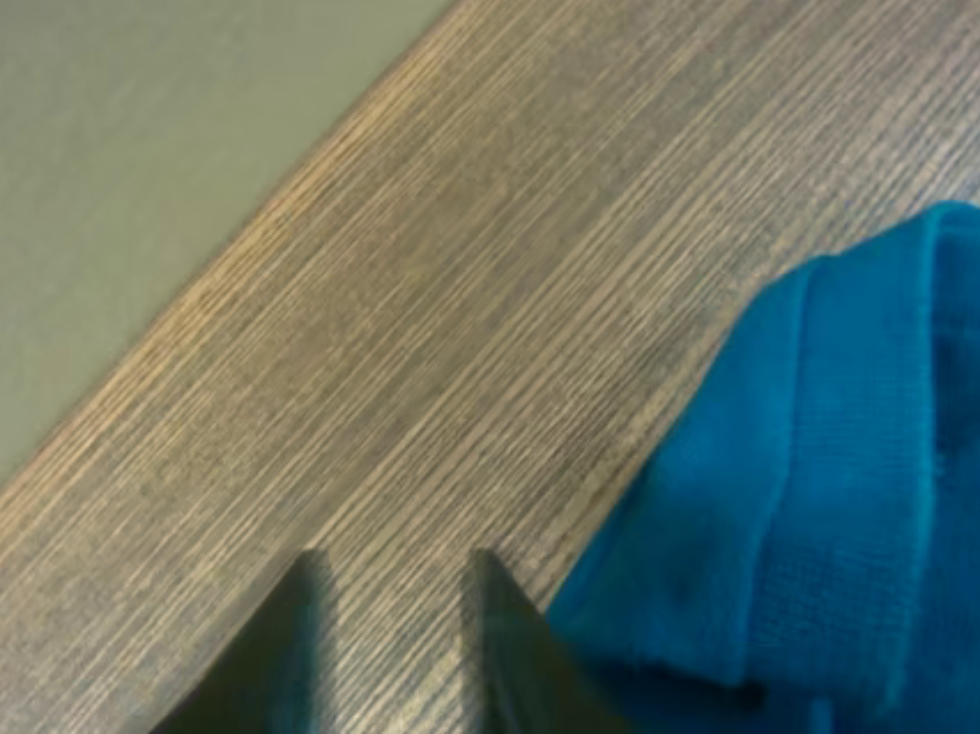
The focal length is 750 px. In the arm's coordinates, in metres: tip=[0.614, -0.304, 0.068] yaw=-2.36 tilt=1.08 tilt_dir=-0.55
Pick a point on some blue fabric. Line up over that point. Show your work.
Blue fabric: pixel (946, 346)
Where the gripper would land: (534, 663)
Offset right in the picture ≈ 0.086 m
Offset up in the picture ≈ 0.050 m
Picture right, in the arm's axes = (cos(yaw), sin(yaw)) = (cos(-2.36), sin(-2.36)) = (-0.710, -0.704)
Picture up, in the arm's axes = (-sin(yaw), cos(yaw)) = (0.704, -0.710)
Move = offset right × picture right + offset up × picture up = 0.086 × (-0.710, -0.704) + 0.050 × (0.704, -0.710) = (-0.026, -0.096) m
Goal = tip + move = (0.614, -0.304) + (-0.026, -0.096) = (0.588, -0.400) m
Distance to move = √((-0.026)² + (-0.096)²) = 0.099 m
Lined up already (within 0.02 m)? 0.099 ≥ 0.02, so no
